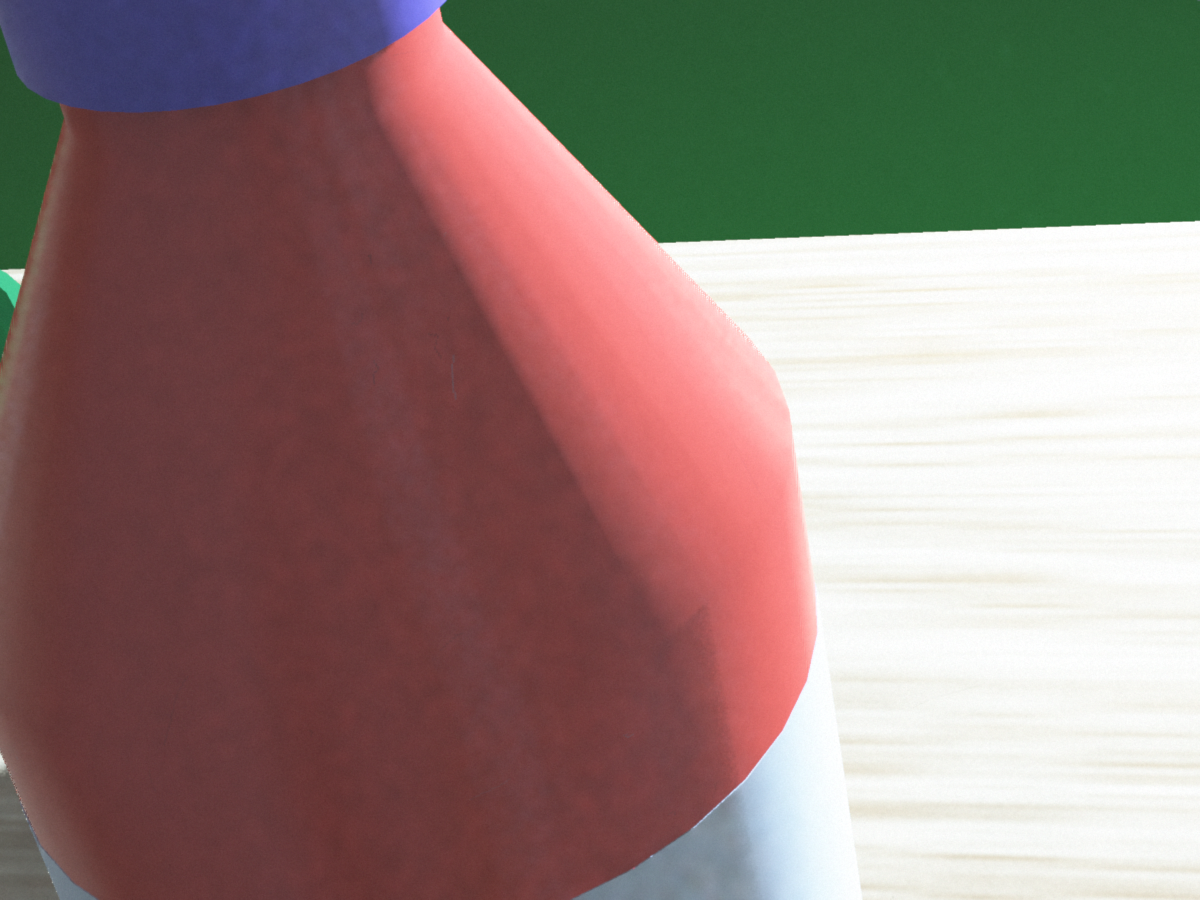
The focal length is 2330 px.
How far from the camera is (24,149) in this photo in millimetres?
3278

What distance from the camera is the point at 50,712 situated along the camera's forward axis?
156 mm

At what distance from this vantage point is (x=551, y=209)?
6.16 inches

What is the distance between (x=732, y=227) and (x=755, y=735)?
2612 mm

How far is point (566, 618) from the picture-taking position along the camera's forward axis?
0.151 meters

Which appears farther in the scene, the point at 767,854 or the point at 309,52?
the point at 767,854

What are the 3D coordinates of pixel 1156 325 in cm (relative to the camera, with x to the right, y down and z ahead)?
(9.3, -2.1, 38.8)

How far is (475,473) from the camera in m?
0.149

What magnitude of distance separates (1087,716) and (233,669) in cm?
18.8

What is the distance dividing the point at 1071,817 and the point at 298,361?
179 millimetres

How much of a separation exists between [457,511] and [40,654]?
3.1cm

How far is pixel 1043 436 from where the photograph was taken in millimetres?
368

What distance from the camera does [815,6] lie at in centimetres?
323.1

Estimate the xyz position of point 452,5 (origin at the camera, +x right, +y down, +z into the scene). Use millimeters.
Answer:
(-218, -657, 3446)

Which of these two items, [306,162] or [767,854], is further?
[767,854]

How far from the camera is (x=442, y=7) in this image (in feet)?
11.305

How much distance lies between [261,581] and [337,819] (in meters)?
0.017

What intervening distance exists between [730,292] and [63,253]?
27.4 centimetres

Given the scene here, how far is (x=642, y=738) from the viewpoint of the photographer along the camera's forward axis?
0.156m

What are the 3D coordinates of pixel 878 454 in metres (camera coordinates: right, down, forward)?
(0.044, 0.001, 0.371)
